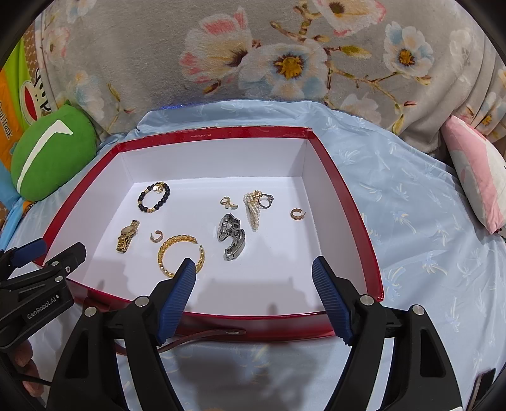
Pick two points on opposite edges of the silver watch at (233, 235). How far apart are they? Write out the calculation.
Physical size: about 3.4 cm
Endpoints: (218, 240), (244, 232)
Apparent size = sqrt((244 - 218)^2 + (240 - 232)^2) = 27 px
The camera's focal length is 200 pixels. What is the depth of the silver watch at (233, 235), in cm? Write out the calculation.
Depth = focal length * physical size / apparent size = 200 * 3.4 / 27 = 25.2 cm
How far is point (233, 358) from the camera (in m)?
0.141
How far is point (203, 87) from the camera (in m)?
0.409
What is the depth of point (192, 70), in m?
0.365
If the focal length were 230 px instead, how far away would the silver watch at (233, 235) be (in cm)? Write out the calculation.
Depth = focal length * physical size / apparent size = 230 * 3.4 / 27 = 29.0 cm
